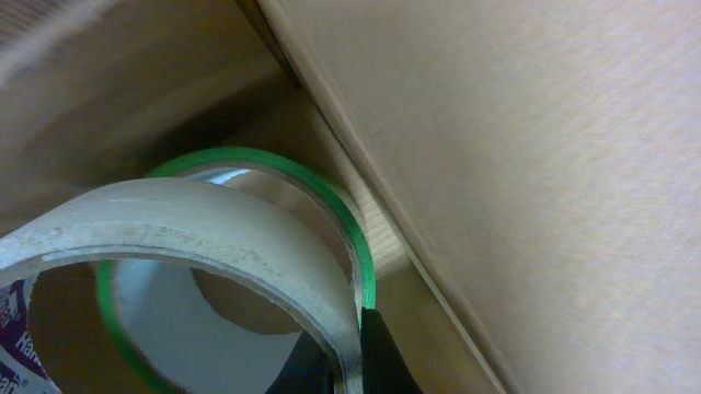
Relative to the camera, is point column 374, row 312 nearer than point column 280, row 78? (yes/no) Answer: yes
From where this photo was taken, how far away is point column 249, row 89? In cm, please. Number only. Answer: 15.7
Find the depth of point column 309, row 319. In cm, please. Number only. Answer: 7.5
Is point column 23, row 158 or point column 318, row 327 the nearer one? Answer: point column 318, row 327
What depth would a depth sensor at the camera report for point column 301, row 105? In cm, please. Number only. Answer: 15.7
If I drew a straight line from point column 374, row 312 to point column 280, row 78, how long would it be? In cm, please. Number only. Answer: 11.2
